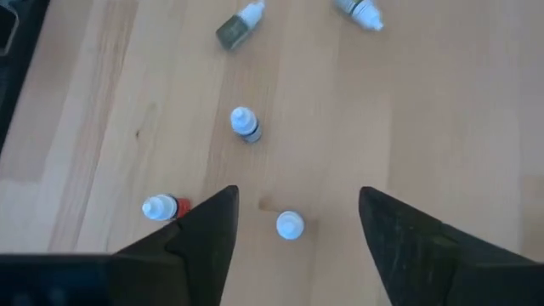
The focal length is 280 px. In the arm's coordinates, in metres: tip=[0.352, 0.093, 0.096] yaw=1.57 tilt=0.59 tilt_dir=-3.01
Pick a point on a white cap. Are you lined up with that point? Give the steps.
White cap: pixel (290, 222)
Spot straight below the gripper: (296, 207)
Offset right in the picture ≈ -0.004 m
Offset up in the picture ≈ -0.010 m
Picture right, in the arm's axes = (cos(yaw), sin(yaw)) = (cos(1.57), sin(1.57)) = (0.001, 1.000)
Picture up, in the arm's axes = (-sin(yaw), cos(yaw)) = (-1.000, 0.001)
Move = offset right × picture right + offset up × picture up = -0.004 × (0.001, 1.000) + (-0.010) × (-1.000, 0.001) = (0.010, -0.004) m
New position = tip + move = (0.352, 0.093) + (0.010, -0.004) = (0.362, 0.089) m
Distance to move = √(0.010² + (-0.004)²) = 0.011 m
Lined up (within 0.02 m)? 0.011 < 0.02, so yes
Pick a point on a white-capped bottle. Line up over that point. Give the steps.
White-capped bottle: pixel (365, 18)
Spot straight below the gripper: (296, 207)
Offset right in the picture ≈ 0.058 m
Offset up in the picture ≈ 0.148 m
Picture right, in the arm's axes = (cos(yaw), sin(yaw)) = (cos(1.57), sin(1.57)) = (0.001, 1.000)
Picture up, in the arm's axes = (-sin(yaw), cos(yaw)) = (-1.000, 0.001)
Move = offset right × picture right + offset up × picture up = 0.058 × (0.001, 1.000) + 0.148 × (-1.000, 0.001) = (-0.148, 0.058) m
New position = tip + move = (0.352, 0.093) + (-0.148, 0.058) = (0.204, 0.151) m
Distance to move = √((-0.148)² + 0.058²) = 0.159 m
Lined up already (within 0.02 m)? 0.159 ≥ 0.02, so no
